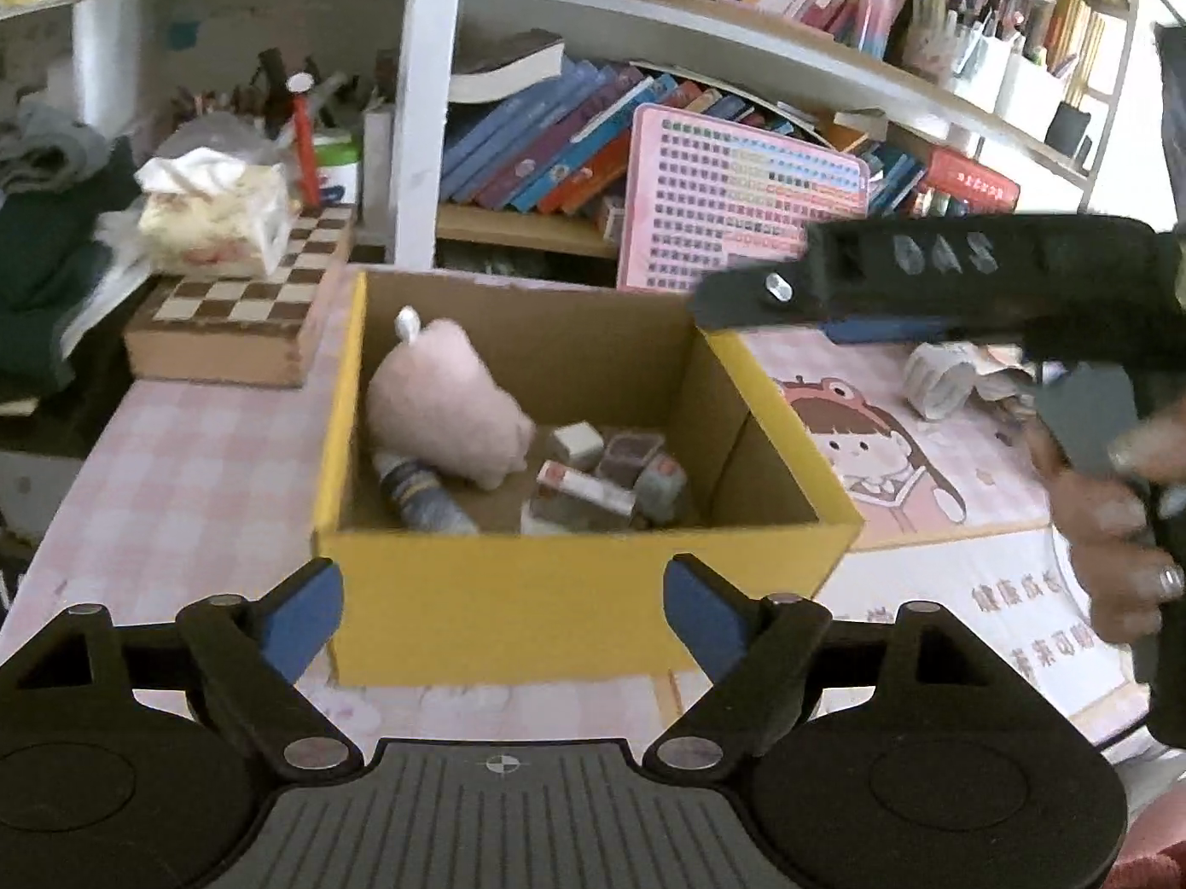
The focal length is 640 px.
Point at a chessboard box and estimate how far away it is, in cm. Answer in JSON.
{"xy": [197, 330], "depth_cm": 43.3}
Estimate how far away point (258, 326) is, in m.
0.442
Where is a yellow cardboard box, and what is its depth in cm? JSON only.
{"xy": [491, 607], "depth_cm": 25.4}
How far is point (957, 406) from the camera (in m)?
0.571
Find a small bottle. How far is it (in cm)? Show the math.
Position in the image: (410, 485)
Endpoints: (399, 514), (440, 481)
Span in the image = sqrt((440 - 399)^2 + (514 - 481)^2) = 53 px
True span ≈ 3.0 cm
Distance = focal length * true span / span in the image = 640 * 3.0 / 53 = 36.2 cm
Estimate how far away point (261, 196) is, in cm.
47.4
